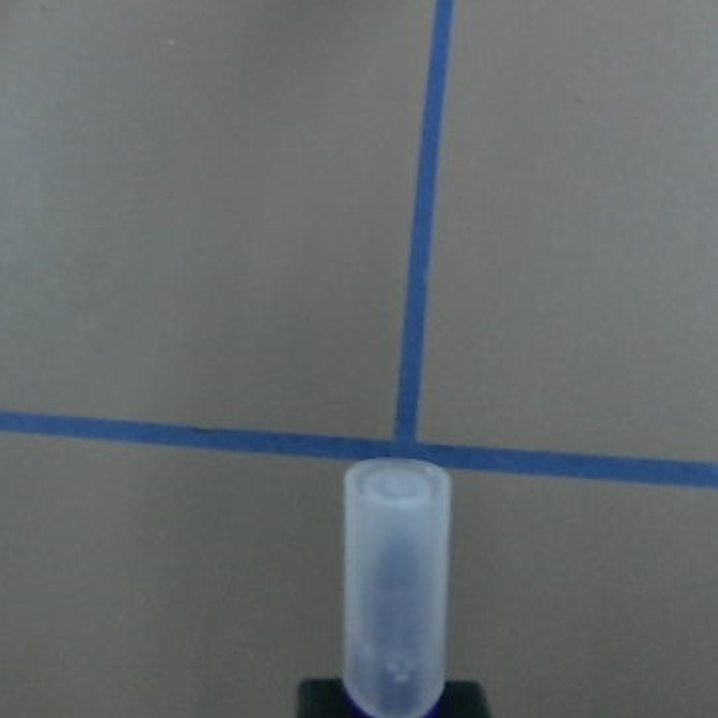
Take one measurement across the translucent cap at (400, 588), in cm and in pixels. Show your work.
Actual span ≈ 1.9 cm
Endpoints: (345, 588), (446, 588)
Span in pixels = 446 − 345 = 101 px
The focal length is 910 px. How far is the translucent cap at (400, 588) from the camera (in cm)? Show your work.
Depth = focal length × actual span / span in pixels = 910 × 1.9 / 101 = 17.1 cm
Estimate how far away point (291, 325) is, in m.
0.443
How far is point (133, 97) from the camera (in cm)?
55.6
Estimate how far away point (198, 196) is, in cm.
50.2
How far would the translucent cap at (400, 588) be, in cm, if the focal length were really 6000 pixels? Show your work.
Depth = focal length × actual span / span in pixels = 6000 × 1.9 / 101 = 112.9 cm
